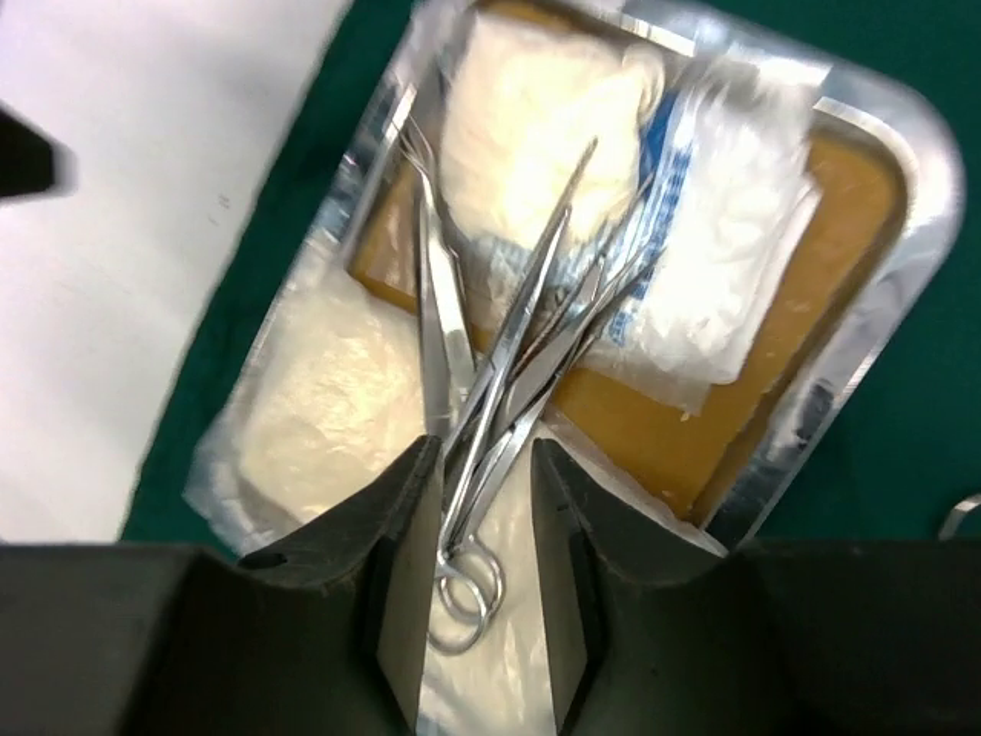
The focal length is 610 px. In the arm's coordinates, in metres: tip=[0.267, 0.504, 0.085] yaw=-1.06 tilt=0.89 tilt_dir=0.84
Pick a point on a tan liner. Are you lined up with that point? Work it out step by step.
Tan liner: at (836, 192)
Where the gripper would land if it went straight down: (542, 414)
Error right in the picture ≈ 0.088 m
Error up in the picture ≈ 0.071 m
Picture right, in the arm's axes = (cos(yaw), sin(yaw)) = (cos(-1.06), sin(-1.06)) = (0.489, -0.872)
Picture up, in the arm's axes = (-sin(yaw), cos(yaw)) = (0.872, 0.489)
Move = error right · picture right + error up · picture up = 0.088 · (0.489, -0.872) + 0.071 · (0.872, 0.489) = (0.105, -0.042) m
Goal = tip + move = (0.267, 0.504) + (0.105, -0.042) = (0.372, 0.462) m
Distance to move = √(0.105² + (-0.042)²) = 0.113 m
Lined up (within 0.02 m)? 0.113 ≥ 0.02, so no
